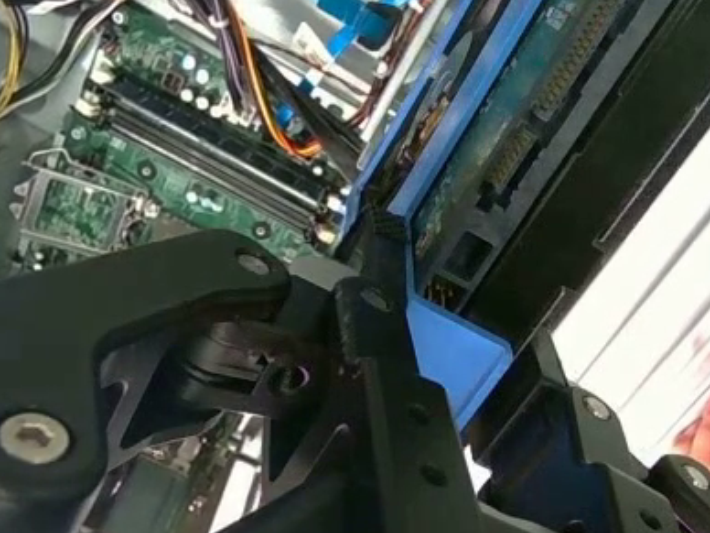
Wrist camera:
Distance to pixel [229, 341] exceeds distance to pixel [440, 508] by how much (metres)? Roughly is fine. about 0.03 m
Which is the far one, pixel [359, 22] or pixel [79, 350]? pixel [359, 22]
Please compare pixel [290, 356] and pixel [149, 112] and say which is nearer to the camera. pixel [290, 356]
More than 0.7 m between the camera and pixel [11, 200]? no
Distance, pixel [440, 508] to pixel [11, 200] (metres)? Roughly is fine. about 0.42 m
